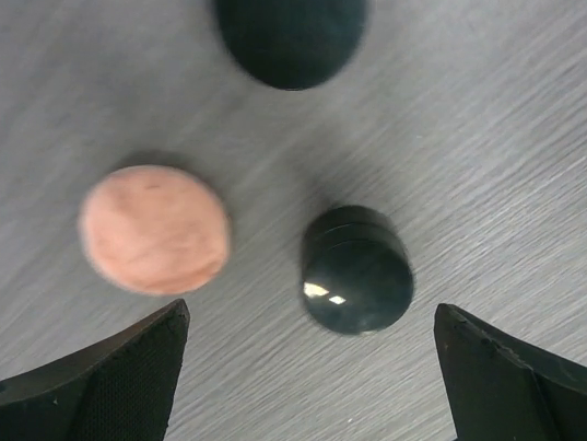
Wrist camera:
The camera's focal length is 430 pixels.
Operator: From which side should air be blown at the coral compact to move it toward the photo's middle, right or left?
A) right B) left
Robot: B
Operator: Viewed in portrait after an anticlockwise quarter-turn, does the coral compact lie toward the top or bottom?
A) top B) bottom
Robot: B
